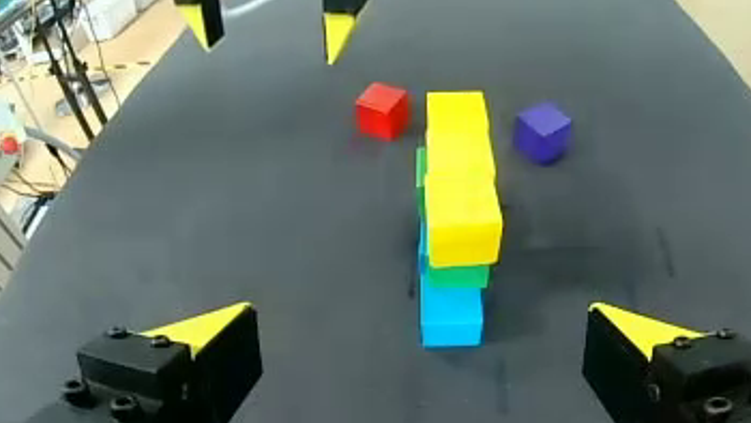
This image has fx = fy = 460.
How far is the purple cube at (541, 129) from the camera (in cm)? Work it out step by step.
Physical span ≈ 4.5 cm
Opposite edges: (541, 104), (541, 164)
Apparent span = 164 - 104 = 60 px
Depth = focal length * physical span / apparent span = 460 * 4.5 / 60 = 34.5 cm
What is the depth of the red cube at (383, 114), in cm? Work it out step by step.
Physical span ≈ 4.2 cm
Opposite edges: (383, 84), (383, 138)
Apparent span = 138 - 84 = 54 px
Depth = focal length * physical span / apparent span = 460 * 4.2 / 54 = 35.8 cm
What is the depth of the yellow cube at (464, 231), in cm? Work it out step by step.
Physical span ≈ 3.8 cm
Opposite edges: (464, 177), (464, 265)
Apparent span = 265 - 177 = 88 px
Depth = focal length * physical span / apparent span = 460 * 3.8 / 88 = 19.9 cm
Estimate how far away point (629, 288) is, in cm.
24.9
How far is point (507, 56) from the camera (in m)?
0.446
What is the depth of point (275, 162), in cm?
33.5
